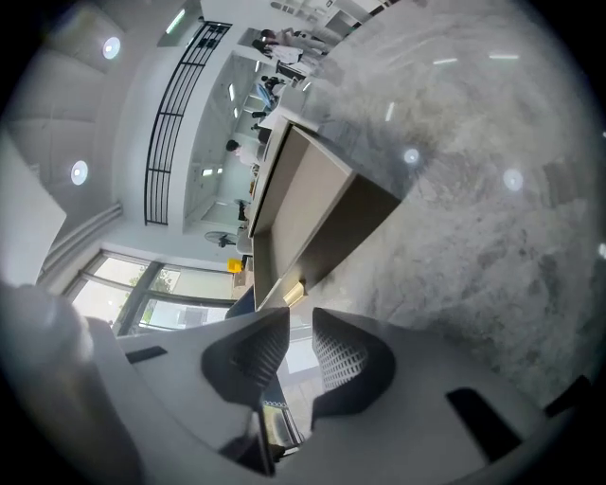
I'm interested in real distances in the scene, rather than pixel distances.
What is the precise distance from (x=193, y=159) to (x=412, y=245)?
4.989m

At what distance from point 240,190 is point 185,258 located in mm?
5408

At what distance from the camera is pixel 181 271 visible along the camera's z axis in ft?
8.786

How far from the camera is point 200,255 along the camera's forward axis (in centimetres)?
296.2

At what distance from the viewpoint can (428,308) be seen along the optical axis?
0.426ft

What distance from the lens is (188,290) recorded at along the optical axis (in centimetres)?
239.0

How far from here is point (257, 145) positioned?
209.1 centimetres

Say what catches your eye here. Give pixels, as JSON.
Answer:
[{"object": "handle", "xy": [293, 291]}]

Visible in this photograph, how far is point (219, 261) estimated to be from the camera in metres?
3.076

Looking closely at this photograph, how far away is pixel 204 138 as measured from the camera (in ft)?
10.965

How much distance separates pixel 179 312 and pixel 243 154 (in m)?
2.959

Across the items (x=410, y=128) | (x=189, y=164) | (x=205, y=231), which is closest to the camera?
(x=410, y=128)

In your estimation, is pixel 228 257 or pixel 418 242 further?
pixel 228 257

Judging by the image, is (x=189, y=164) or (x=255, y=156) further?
(x=189, y=164)

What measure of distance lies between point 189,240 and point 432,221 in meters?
4.492

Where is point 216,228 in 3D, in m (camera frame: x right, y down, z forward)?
(-2.922, -0.353, 4.323)

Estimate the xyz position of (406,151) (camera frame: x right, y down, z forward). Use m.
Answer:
(0.129, -0.111, 0.141)

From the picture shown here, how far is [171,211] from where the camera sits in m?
3.032
